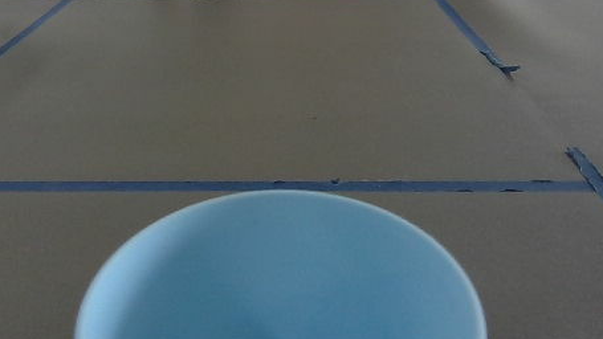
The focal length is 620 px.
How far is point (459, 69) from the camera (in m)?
0.465
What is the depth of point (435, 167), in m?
0.335
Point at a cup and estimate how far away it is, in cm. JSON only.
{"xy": [284, 326], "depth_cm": 19.6}
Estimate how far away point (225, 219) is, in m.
0.184
